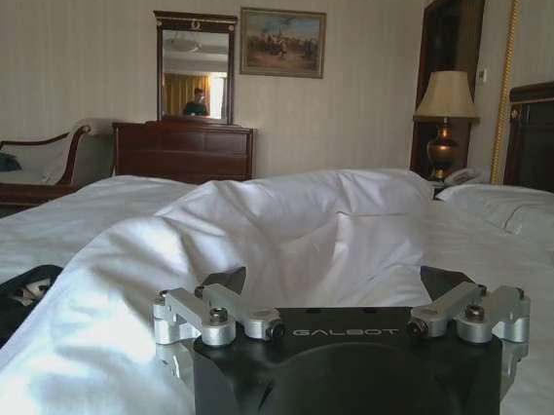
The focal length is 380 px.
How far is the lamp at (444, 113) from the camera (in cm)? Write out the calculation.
Physical size ≈ 57.3 cm
Edge pixels: (435, 72), (455, 158)
Apparent size = sqrt((455 - 435)^2 + (158 - 72)^2) = 88 px
Depth = focal length * physical size / apparent size = 380 * 57.3 / 88 = 247.4 cm
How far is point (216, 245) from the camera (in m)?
0.245
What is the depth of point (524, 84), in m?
2.060
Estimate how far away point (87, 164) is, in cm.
305.6
